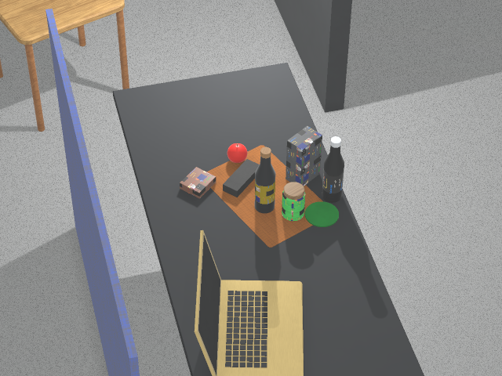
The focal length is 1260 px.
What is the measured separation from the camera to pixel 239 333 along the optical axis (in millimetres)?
3420

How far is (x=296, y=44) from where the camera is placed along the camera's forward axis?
5.242 metres

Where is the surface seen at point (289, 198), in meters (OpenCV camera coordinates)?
(0.111, 0.031, 3.662)

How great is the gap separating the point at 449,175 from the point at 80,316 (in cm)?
149.5

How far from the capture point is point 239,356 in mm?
3366

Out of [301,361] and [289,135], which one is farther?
[289,135]

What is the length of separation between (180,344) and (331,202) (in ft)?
2.575

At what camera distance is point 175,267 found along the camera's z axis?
3.600 meters

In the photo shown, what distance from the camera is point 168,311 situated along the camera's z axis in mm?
4283

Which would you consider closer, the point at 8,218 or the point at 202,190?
the point at 202,190

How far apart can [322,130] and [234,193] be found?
1.204 m

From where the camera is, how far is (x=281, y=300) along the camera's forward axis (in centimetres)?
350.2

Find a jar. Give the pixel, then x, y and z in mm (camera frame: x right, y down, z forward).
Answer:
[293,201], at (124, 40, 3663)

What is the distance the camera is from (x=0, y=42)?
5.292m

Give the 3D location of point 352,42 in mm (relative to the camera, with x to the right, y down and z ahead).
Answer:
(428, -613, 5307)

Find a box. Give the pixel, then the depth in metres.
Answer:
(303, 156), 3.734 metres

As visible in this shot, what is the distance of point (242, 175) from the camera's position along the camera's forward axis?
3.822 meters

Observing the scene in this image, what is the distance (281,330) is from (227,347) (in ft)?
0.516

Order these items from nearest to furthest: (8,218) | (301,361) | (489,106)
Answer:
(301,361), (8,218), (489,106)
